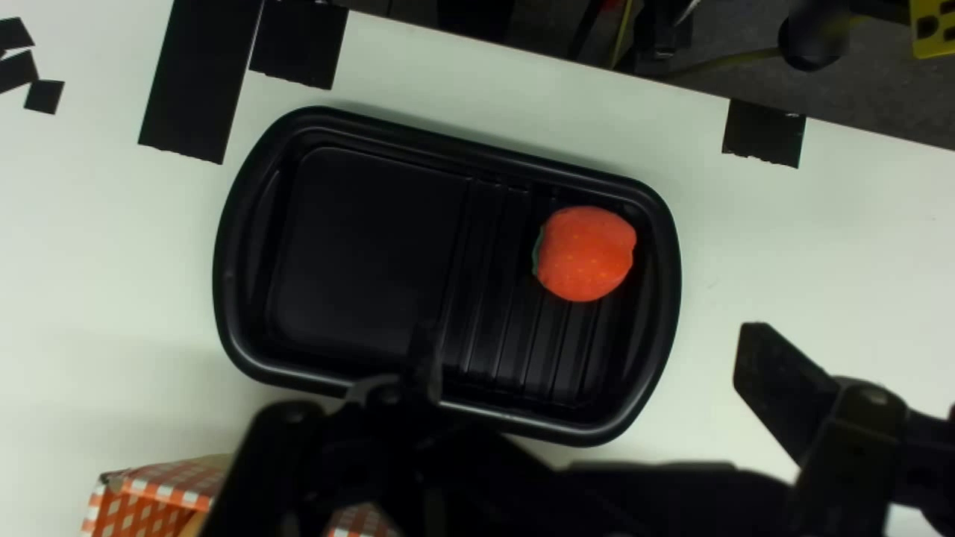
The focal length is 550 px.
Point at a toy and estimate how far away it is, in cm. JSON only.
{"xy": [586, 253], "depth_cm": 27.7}
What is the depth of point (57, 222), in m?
0.32
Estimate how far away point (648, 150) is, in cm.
33.4
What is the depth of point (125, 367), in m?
0.33
